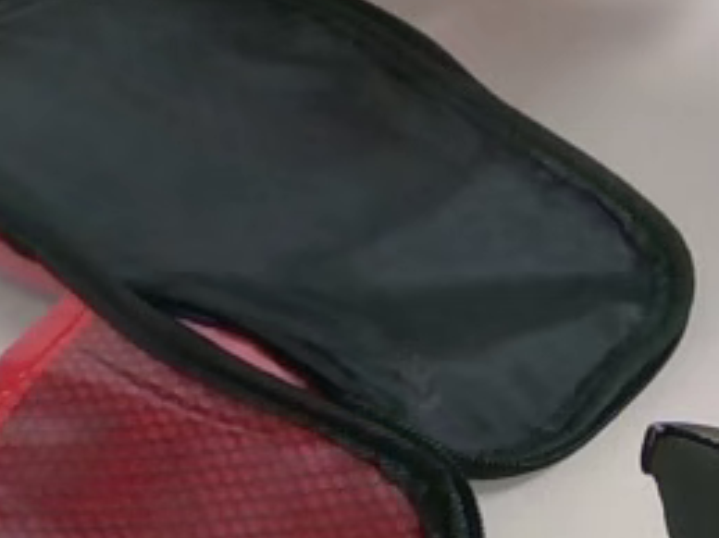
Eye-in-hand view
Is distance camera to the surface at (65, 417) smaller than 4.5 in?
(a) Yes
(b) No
b
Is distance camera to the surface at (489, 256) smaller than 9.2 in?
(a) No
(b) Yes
a
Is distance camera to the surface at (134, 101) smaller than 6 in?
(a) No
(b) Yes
a
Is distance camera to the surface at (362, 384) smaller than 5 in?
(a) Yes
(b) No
b
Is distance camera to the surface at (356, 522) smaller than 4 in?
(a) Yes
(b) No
b
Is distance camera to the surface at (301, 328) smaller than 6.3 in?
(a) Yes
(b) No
b
